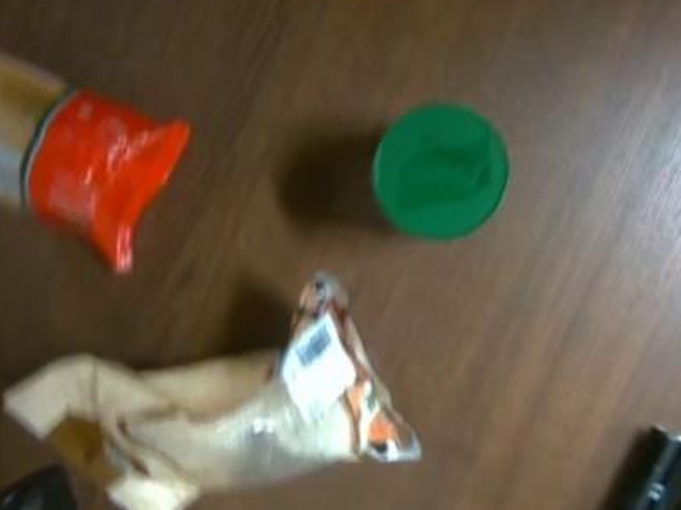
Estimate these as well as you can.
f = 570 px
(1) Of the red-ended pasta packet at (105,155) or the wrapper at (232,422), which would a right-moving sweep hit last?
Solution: the wrapper
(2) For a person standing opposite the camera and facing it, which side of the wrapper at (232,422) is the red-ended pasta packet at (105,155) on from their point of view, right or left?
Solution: right
